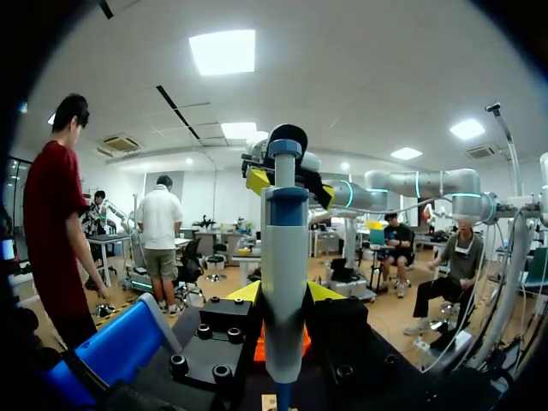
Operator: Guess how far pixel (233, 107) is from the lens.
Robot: approx. 218.0 cm
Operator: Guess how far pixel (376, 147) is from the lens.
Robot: approx. 344.3 cm
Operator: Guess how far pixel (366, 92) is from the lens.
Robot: approx. 168.1 cm
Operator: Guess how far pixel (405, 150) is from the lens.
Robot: approx. 322.4 cm
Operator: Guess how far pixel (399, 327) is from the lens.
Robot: approx. 135.0 cm
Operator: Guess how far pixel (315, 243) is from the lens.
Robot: approx. 497.9 cm
